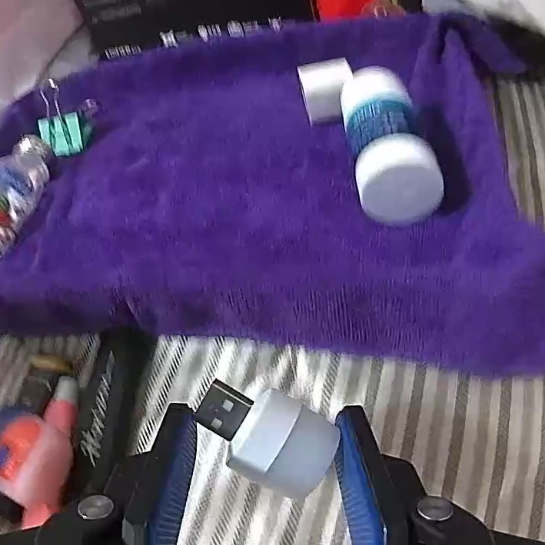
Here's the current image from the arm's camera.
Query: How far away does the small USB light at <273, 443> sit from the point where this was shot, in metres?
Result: 0.106 metres
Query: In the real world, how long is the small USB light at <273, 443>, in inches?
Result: 1.4 inches
